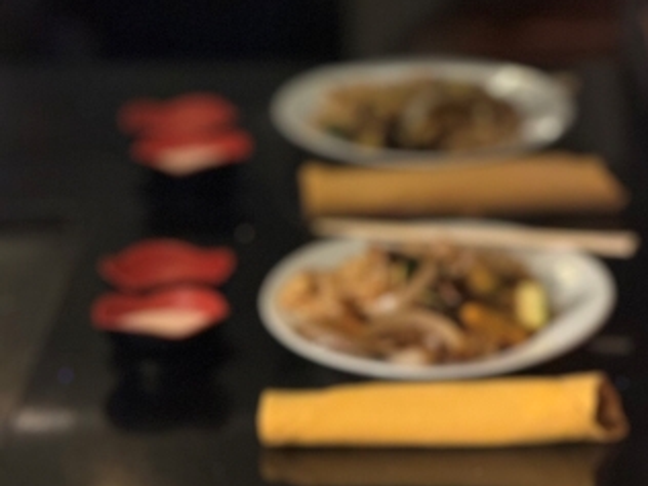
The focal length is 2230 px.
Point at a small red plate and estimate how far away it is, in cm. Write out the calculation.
Location: (160, 312)
Edge pixels: (91, 316), (228, 308)
Apparent span = √((228 - 91)² + (316 - 308)²) = 137 px
Real span ≈ 10.2 cm
Depth = focal length · real span / apparent span = 2230 · 10.2 / 137 = 166.0 cm
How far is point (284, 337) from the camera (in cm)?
160.9
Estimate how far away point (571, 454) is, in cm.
150.3
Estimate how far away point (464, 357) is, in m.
1.596
